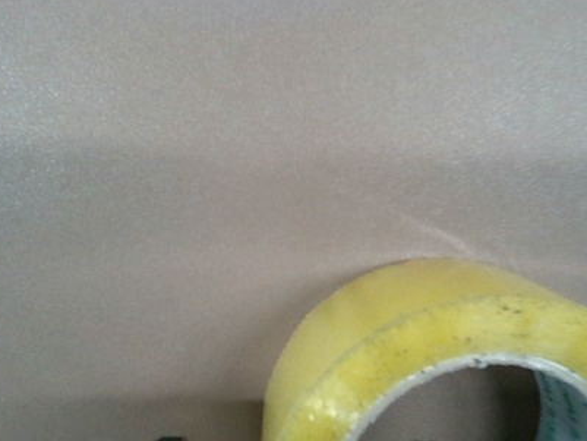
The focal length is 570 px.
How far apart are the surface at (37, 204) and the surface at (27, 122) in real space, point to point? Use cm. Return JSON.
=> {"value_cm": 2.3}
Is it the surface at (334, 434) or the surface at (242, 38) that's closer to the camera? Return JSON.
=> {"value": "surface at (334, 434)"}
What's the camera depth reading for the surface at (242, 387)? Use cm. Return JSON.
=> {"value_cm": 17.5}
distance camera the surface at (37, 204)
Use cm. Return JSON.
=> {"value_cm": 16.8}
